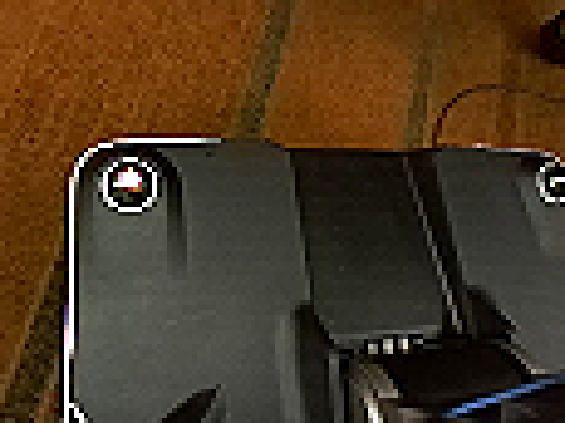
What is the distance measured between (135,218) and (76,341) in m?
0.120

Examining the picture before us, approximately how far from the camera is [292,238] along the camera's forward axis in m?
0.461

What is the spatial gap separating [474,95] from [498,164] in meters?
0.496

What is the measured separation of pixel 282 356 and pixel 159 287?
134 millimetres

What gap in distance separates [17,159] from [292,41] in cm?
52.2

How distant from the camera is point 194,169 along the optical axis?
0.453m

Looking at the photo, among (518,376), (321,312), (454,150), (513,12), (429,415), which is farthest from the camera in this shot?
(513,12)

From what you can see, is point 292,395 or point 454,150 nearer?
point 292,395

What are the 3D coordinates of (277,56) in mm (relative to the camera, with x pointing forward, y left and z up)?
(850, 9, 294)

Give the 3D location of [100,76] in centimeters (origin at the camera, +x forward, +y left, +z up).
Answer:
(73.5, 29.6, 22.0)

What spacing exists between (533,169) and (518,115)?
20.36 inches

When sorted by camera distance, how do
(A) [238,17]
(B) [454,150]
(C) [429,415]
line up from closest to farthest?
(C) [429,415] → (B) [454,150] → (A) [238,17]

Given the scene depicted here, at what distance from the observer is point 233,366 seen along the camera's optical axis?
421mm

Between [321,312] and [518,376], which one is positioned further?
[321,312]

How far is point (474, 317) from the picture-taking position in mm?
499

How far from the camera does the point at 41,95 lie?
0.707 metres

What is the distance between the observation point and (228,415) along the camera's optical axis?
1.346 ft

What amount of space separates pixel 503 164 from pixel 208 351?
1.405 ft

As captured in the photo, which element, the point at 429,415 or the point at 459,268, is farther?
the point at 459,268

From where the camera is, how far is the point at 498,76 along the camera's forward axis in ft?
3.380

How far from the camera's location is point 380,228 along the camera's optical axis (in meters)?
0.526

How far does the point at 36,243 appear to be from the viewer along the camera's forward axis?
0.671 metres

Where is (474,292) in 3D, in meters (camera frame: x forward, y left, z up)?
(0.509, -0.220, -0.093)
